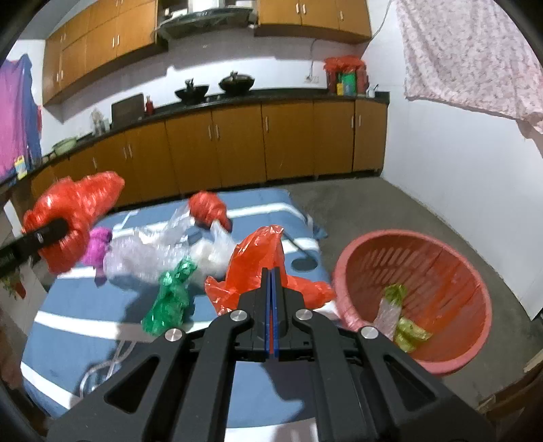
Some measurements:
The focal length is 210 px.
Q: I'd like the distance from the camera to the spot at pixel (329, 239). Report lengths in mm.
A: 1144 millimeters
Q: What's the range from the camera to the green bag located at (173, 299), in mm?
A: 220 millimeters
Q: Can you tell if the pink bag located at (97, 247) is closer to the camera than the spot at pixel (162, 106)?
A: Yes
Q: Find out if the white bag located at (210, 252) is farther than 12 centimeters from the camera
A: Yes
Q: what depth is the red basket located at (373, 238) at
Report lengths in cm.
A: 33.5 centimeters
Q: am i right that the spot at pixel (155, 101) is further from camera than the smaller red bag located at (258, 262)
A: Yes
